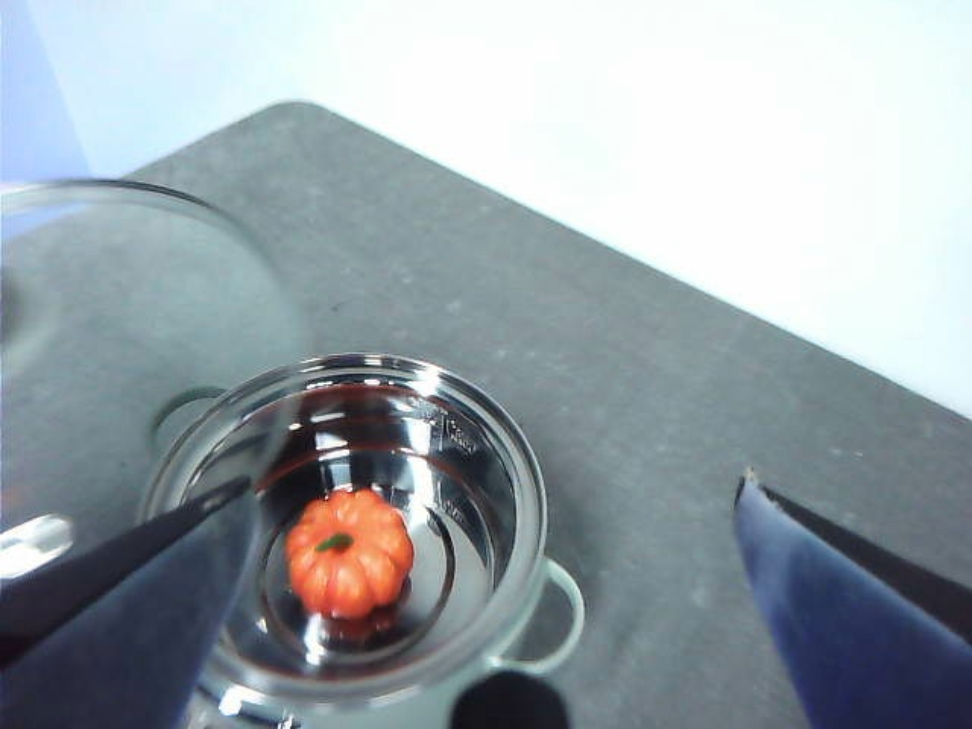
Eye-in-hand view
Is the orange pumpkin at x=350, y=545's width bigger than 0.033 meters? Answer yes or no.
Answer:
yes
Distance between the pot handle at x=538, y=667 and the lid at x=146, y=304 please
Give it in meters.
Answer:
~0.533 meters
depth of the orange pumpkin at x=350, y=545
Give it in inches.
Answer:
~16.7 inches
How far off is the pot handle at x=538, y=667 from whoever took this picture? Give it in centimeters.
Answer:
~37.2 centimeters
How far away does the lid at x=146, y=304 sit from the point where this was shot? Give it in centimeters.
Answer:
~68.3 centimeters
